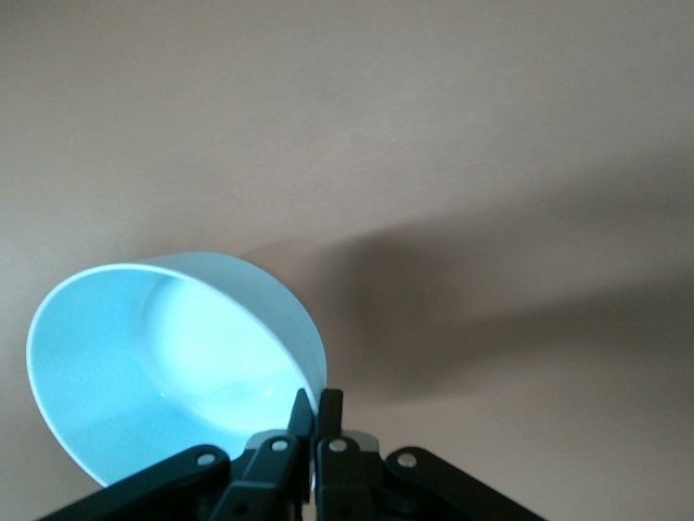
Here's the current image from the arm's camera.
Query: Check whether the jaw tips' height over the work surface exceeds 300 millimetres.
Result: Nope.
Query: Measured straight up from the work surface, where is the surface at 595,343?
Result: 0 millimetres.
